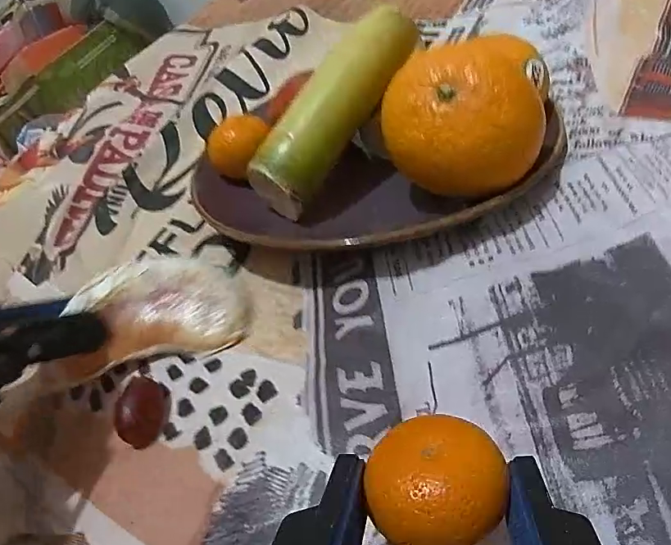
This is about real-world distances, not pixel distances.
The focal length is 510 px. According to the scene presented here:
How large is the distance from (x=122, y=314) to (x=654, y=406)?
0.210 metres

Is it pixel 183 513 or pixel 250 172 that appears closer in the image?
pixel 183 513

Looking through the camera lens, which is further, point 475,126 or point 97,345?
point 97,345

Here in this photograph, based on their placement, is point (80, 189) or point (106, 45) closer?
point (80, 189)

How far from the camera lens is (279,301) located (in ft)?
0.713

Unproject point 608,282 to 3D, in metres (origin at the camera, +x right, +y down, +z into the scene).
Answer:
(0.098, 0.001, 0.166)

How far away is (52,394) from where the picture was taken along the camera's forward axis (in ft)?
0.743

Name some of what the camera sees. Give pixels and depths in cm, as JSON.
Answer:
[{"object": "small mandarin", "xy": [436, 485], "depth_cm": 9.6}]

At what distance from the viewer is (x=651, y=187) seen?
0.186m

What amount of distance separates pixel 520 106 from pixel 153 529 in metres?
0.204

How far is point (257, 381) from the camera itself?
0.187 metres

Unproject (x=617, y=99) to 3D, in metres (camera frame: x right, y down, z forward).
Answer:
(0.148, -0.101, 0.236)

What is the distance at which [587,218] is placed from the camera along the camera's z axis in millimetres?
189

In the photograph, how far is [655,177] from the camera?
18.8 cm

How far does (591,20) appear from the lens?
0.299 metres

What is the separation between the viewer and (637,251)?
170 mm

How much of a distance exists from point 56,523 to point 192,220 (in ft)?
0.575

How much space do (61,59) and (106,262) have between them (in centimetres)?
135.7
